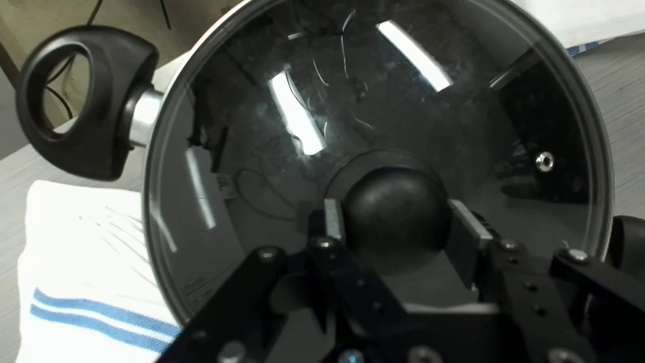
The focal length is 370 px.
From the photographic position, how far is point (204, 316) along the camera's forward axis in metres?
0.09

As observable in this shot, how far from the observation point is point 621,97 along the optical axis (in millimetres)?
299

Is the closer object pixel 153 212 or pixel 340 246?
pixel 340 246

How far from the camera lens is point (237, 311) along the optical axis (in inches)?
3.66

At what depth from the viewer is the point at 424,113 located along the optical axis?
0.19m

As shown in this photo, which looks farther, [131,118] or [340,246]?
[131,118]

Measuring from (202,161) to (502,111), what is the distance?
0.16 meters

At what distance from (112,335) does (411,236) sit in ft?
0.87

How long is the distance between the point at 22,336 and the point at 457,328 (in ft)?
1.17

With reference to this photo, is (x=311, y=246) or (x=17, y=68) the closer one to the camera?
(x=311, y=246)

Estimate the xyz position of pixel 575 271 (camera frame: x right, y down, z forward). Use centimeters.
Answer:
(7.7, 2.7, 11.3)

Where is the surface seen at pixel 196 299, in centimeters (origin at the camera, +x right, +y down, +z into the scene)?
(-6.8, 6.3, 19.9)

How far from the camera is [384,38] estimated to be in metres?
0.18

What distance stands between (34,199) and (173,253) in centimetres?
18.2

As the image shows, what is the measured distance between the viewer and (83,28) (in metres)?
0.19

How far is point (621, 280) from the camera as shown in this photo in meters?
0.11

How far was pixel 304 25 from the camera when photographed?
18.1 centimetres

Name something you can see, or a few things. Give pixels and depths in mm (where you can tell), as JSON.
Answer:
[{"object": "glass lid", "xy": [382, 116]}, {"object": "round black knob", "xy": [395, 191], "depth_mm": 146}]
